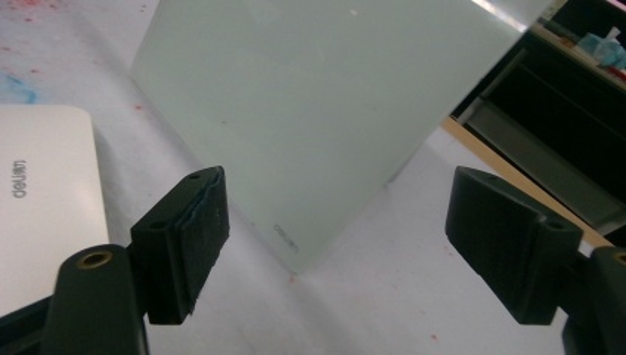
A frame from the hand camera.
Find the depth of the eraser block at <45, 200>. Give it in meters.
0.149 m

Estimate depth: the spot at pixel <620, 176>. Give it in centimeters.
120.2 cm

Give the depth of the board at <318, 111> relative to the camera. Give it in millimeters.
182 mm

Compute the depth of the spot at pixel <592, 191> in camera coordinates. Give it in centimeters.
127.7 cm

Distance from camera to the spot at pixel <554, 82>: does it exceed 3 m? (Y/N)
N

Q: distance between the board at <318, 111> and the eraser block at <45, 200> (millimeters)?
141 mm

